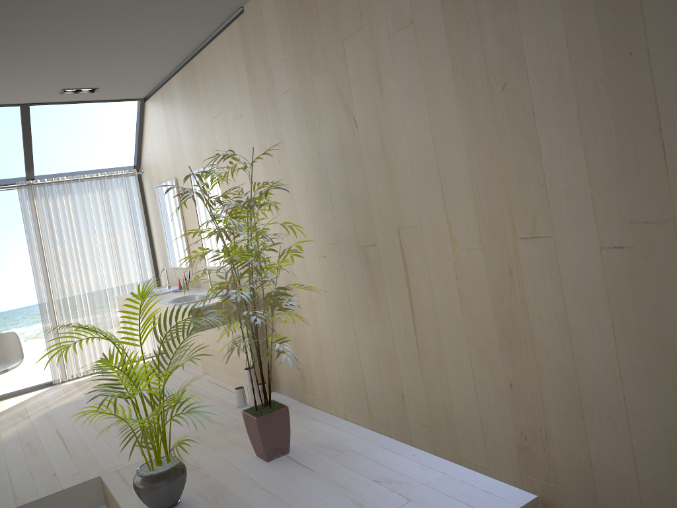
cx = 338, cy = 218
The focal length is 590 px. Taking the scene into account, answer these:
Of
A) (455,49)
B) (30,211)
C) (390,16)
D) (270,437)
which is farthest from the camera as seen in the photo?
(30,211)

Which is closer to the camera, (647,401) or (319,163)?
(647,401)

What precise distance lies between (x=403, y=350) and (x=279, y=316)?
139 cm

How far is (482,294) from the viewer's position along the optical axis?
2525 mm

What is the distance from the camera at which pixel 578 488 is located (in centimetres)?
226

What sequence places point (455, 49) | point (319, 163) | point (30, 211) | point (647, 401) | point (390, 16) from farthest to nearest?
1. point (30, 211)
2. point (319, 163)
3. point (390, 16)
4. point (455, 49)
5. point (647, 401)

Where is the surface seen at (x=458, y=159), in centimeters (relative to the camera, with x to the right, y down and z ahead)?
(52, -25, 252)

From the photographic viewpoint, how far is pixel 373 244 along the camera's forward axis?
123 inches

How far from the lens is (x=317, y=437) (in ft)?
11.3

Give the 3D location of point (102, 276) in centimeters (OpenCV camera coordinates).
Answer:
(-251, 62, 622)

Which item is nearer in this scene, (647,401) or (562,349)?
(647,401)

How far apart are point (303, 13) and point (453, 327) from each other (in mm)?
1936

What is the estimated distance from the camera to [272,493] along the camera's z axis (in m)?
2.86

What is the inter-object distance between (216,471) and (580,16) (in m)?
2.84

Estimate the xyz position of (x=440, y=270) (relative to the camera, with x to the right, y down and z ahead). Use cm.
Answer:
(48, 24, 272)

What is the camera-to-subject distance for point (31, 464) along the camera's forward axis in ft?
12.6

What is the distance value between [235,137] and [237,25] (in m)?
0.80

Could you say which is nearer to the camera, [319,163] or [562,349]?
[562,349]

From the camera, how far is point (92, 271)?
20.3 feet

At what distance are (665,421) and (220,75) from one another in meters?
3.63

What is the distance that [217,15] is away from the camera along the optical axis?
13.2 feet

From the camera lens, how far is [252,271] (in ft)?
10.9

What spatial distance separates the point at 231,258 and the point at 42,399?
12.0 ft
